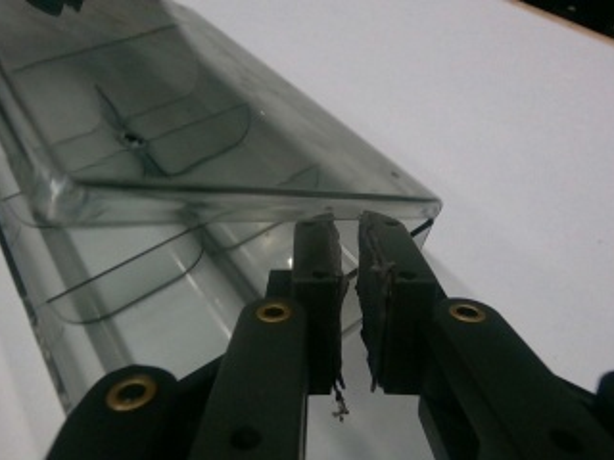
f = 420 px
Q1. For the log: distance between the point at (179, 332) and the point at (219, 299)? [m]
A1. 0.020 m

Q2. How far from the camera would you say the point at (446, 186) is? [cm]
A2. 22.4 cm

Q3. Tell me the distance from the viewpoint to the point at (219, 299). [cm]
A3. 17.0 cm

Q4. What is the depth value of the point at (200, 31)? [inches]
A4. 12.7 in

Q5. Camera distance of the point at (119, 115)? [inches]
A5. 9.5 in

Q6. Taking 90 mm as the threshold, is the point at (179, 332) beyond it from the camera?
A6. Yes

